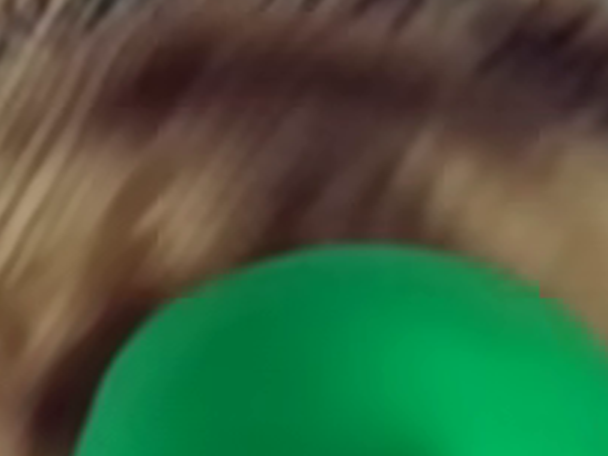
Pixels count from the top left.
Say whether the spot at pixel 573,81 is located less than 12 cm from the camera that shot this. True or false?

false

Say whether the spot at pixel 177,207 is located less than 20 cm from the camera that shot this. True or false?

false

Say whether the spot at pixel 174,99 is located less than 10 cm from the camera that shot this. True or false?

false

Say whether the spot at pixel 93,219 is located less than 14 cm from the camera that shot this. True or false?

false

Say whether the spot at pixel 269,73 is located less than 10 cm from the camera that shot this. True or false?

false

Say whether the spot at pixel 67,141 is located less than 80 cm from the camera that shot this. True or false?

true

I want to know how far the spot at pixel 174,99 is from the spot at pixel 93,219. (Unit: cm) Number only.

3.9

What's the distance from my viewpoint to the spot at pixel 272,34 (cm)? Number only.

30.7

